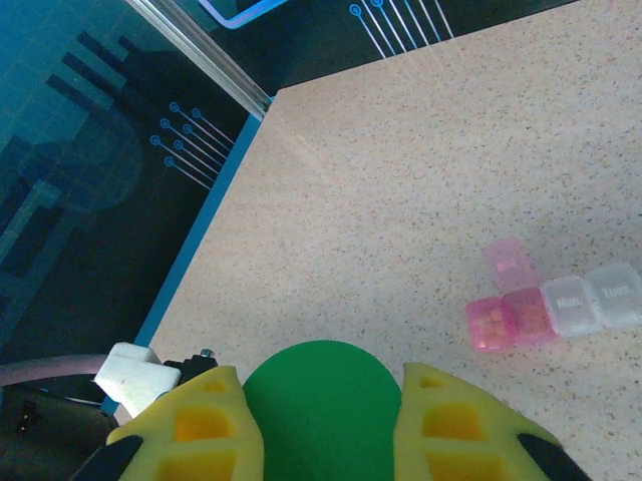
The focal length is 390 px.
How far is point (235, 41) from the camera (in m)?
0.702
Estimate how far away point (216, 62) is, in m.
0.735
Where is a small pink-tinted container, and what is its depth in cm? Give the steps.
Pixel: (492, 323)
Opposite edges: (486, 298), (496, 350)
Span in pixels = √((496 - 486)² + (350 - 298)²) = 53 px
True span ≈ 4.0 cm
Distance = focal length · true span / span in pixels = 390 · 4.0 / 53 = 29.4 cm
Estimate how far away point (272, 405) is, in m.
0.075
